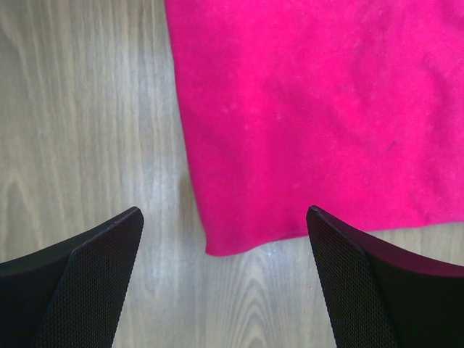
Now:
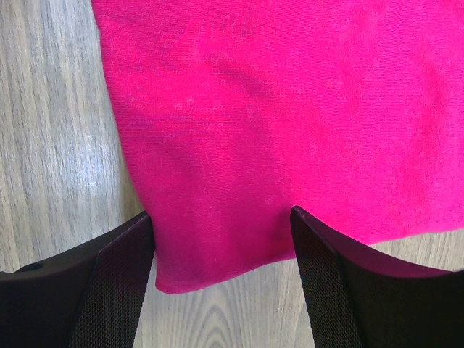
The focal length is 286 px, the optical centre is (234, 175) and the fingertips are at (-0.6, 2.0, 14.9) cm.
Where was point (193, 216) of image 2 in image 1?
[233, 192]
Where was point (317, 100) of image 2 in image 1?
[334, 103]
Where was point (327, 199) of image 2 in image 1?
[347, 186]
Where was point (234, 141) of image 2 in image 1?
[266, 136]
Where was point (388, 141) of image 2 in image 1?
[401, 135]
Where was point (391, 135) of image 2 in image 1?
[404, 130]
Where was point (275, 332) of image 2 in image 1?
[309, 311]
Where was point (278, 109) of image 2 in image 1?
[301, 111]
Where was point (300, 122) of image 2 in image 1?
[320, 121]
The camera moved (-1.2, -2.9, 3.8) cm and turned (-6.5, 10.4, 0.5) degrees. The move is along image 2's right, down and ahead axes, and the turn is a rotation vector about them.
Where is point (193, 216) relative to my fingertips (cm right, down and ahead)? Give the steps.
In image 1: (233, 192)
Lens distortion: small
Without the rotation = (233, 192) rotated by (6.5, -10.4, -0.5) degrees = (180, 160)
Parallax in y = 160 − 216 = -56 px
Pixels from centre = 160 − 175 = -15 px
Depth = (focal length × move down − pixels from centre × move ahead) / parallax = (286 × (-2.9) − (-15) × 3.8) / (-56) = (-829.4 − (-57)) / (-56) = -772.4 / (-56) = 13.8 cm
Right of the camera = (x − centre x) × depth / focal length = (193 − 234) × 13.8 / 286 = -2.0 cm
Down from the camera = (y − centre y) × depth / focal length = (216 − 175) × 13.8 / 286 = 2.0 cm
From the fingertips = (right, down, depth) − fingertips = (-2.0, 2.0, 13.8) − (-0.6, 2.0, 14.9) = (-1.4, 0.0, -1.1) cm
If I closed now, would that point be between the fingertips? yes
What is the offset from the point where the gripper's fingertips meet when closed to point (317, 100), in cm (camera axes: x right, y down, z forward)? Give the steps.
In image 1: (334, 103)
Lens distortion: small
Without the rotation = (334, 103) rotated by (6.5, -10.4, -0.5) degrees = (280, 71)
Parallax in x = 280 − 317 = -37 px
Pixels from centre = 280 − 234 = 46 px
Depth = (focal length × move right − pixels from centre × move ahead) / parallax = (286 × (-1.2) − 46 × 3.8) / (-37) = (-343.2 − 174.8) / (-37) = -518 / (-37) = 14.0 cm
Right of the camera = (x − centre x) × depth / focal length = (317 − 234) × 14.0 / 286 = 4.1 cm
Down from the camera = (y − centre y) × depth / focal length = (100 − 175) × 14.0 / 286 = -3.7 cm
From the fingertips = (right, down, depth) − fingertips = (4.1, -3.7, 14.0) − (-0.6, 2.0, 14.9) = (4.7, -5.7, -0.9) cm
If I closed now, would that point be between the fingertips? no
